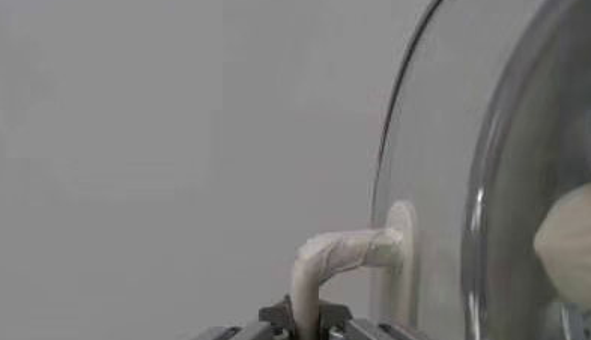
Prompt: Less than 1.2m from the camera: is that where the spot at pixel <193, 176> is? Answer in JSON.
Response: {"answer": true}

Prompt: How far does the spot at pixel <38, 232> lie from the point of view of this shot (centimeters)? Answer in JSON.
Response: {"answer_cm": 46.8}

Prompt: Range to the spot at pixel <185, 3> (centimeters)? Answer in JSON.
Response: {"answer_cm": 49.7}

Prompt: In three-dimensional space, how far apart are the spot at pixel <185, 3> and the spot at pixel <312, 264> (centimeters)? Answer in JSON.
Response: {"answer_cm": 37.6}

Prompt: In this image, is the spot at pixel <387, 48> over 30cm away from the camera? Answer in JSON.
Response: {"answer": true}

